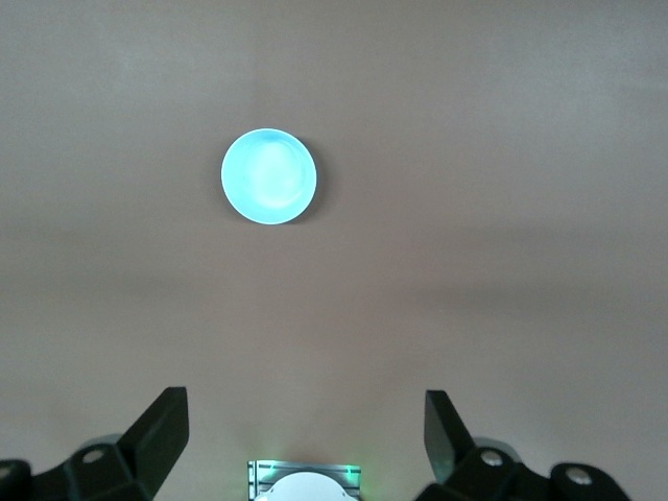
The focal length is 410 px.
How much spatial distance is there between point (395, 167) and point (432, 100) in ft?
0.317

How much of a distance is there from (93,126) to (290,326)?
1.273 feet

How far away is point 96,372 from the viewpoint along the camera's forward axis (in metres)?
0.646

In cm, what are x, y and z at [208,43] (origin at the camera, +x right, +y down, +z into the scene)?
(-16.2, -26.3, 50.4)

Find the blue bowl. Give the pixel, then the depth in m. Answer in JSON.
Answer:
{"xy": [269, 175], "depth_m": 0.550}

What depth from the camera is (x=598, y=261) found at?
57.8 centimetres

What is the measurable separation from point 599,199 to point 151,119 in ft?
2.024

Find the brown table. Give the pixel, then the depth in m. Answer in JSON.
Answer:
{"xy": [500, 210], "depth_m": 0.559}

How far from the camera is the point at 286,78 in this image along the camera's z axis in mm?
515

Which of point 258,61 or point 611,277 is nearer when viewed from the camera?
point 258,61

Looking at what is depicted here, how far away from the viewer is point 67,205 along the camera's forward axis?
1.858 feet

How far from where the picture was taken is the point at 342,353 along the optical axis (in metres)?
0.629

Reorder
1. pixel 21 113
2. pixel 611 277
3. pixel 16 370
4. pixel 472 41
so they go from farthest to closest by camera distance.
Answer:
pixel 16 370 > pixel 611 277 > pixel 21 113 > pixel 472 41

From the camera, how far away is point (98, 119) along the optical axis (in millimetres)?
533

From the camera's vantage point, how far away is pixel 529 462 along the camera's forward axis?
0.685 metres

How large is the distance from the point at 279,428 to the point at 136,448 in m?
0.612

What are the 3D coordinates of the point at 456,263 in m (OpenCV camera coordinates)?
(0.173, 0.016, 0.583)

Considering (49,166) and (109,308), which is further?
(109,308)

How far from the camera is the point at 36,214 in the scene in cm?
57.1
